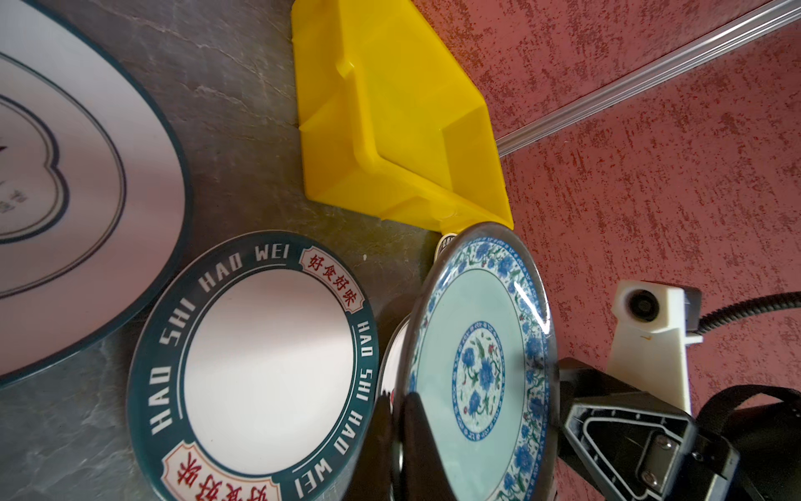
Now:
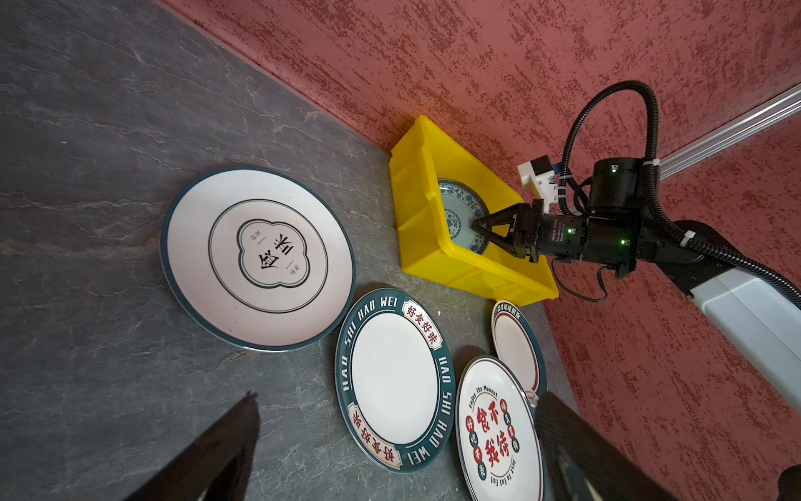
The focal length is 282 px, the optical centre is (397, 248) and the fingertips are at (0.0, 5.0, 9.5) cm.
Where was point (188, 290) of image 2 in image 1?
out of view
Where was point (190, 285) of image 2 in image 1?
out of view
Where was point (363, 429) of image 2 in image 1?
[206, 480]
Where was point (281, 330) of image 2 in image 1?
out of view
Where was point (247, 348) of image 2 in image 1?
out of view
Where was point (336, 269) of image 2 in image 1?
[147, 198]
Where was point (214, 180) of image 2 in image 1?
out of view
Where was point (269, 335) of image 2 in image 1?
out of view
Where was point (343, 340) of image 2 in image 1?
[154, 338]
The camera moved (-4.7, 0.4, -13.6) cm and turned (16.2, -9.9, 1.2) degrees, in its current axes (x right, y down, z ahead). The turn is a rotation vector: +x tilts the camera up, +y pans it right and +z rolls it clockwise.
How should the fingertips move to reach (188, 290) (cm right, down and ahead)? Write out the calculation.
In image 1: out of view, so can't triangulate
Depth by eye ≈ 21.9 cm
Right of the camera ≈ -16.3 cm
Down from the camera ≈ 3.1 cm
Offset = (right, down, depth) - fingertips = (-16.3, 3.1, 21.9) - (0.0, 5.0, 9.5) = (-16.3, -1.9, 12.4) cm
Between the fingers? no
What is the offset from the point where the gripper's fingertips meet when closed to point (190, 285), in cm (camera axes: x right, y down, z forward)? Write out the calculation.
In image 1: out of view, so can't triangulate
Depth by eye ≈ 22.4 cm
Right of the camera ≈ -16.5 cm
Down from the camera ≈ 2.8 cm
Offset = (right, down, depth) - fingertips = (-16.5, 2.8, 22.4) - (0.0, 5.0, 9.5) = (-16.5, -2.2, 12.9) cm
Between the fingers? no
